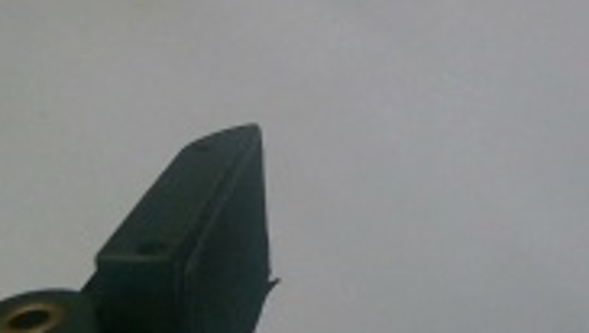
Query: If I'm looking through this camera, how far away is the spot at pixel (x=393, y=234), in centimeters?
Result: 24.5
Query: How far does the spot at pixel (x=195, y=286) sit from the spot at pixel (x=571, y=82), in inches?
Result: 9.6
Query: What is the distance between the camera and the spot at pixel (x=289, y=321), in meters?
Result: 0.231
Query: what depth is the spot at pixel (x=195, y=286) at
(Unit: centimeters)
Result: 7.3
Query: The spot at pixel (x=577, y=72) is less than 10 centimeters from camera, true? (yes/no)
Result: no
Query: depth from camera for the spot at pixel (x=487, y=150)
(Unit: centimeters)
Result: 26.1
